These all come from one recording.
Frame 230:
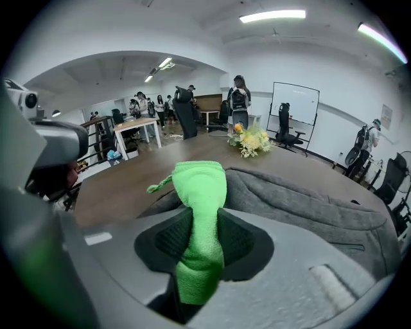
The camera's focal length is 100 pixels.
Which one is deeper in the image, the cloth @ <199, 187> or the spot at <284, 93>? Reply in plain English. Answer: It's the spot at <284, 93>.
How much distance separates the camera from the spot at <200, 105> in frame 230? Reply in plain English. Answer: Estimated at 4.2 metres.
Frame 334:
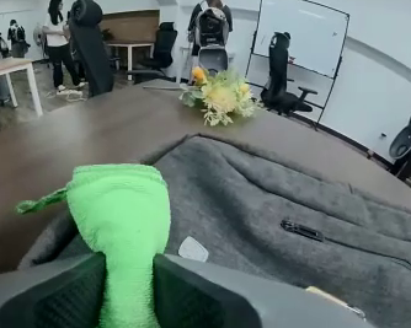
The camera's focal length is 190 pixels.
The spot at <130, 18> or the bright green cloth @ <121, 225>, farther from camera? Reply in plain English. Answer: The spot at <130, 18> sits farther back.
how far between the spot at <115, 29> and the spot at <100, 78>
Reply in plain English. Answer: Just about 3.9 metres.
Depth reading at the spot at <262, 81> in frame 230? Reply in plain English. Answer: It's about 2.2 metres away.
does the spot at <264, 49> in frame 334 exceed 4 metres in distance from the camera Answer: no
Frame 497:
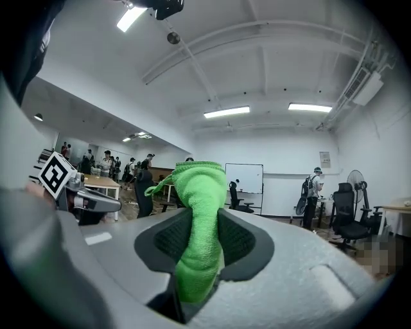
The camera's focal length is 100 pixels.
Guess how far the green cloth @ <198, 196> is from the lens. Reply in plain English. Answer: About 0.1 metres from the camera.
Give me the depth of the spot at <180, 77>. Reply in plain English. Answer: Looks like 1.9 metres.
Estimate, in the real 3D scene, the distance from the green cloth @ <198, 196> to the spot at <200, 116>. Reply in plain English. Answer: It comes to 3.6 metres.
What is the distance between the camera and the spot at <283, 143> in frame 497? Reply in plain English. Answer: It's 2.7 metres away.
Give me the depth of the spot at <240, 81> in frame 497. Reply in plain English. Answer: Looks like 1.9 metres.
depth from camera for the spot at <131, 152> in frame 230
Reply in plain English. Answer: The depth is 1.5 metres.
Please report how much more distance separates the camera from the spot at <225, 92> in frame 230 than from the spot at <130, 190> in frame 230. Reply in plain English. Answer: It's 2.9 metres farther away.
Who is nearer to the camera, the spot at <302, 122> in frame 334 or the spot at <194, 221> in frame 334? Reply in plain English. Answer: The spot at <194, 221> in frame 334 is nearer the lens.
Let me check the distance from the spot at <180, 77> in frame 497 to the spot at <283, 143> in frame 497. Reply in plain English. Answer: 3.6 metres
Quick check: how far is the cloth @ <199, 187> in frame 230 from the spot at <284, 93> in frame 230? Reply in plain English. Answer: Somewhere around 3.1 metres.
